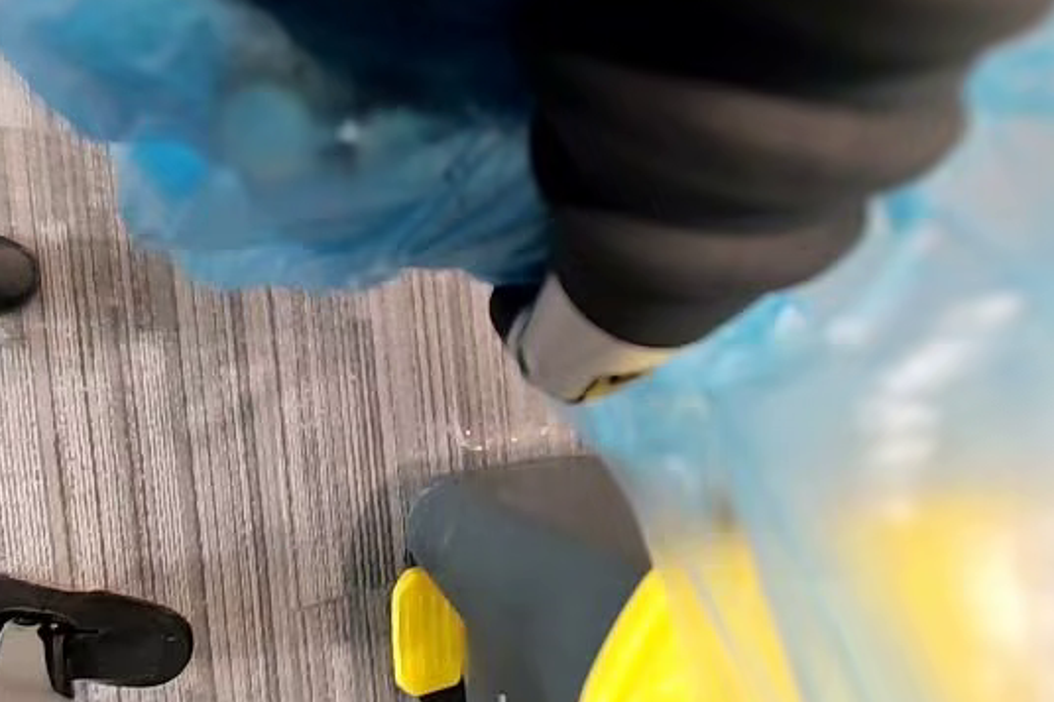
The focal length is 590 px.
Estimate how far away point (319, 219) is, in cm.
9.2
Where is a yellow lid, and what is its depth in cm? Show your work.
Pixel: (427, 628)
Opposite edges: (428, 577), (428, 693)
Span in pixels = 693 − 577 = 116 px
True span ≈ 11.3 cm
Depth = focal length × true span / span in pixels = 590 × 11.3 / 116 = 57.5 cm
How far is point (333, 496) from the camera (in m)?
0.620
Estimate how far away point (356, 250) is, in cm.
9.7
